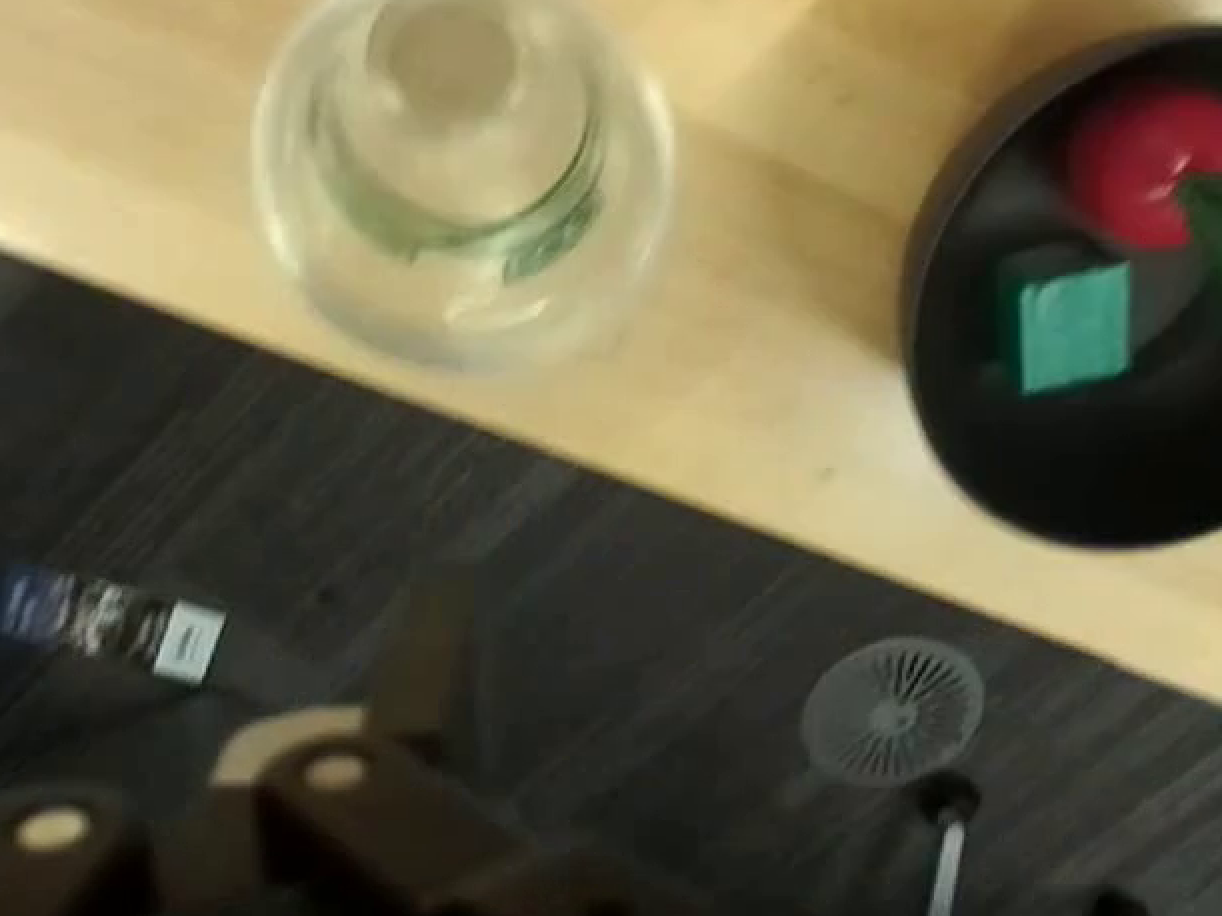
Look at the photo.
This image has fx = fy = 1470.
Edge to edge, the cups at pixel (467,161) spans 12.4 centimeters.
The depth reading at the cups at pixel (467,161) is 44.9 centimeters.
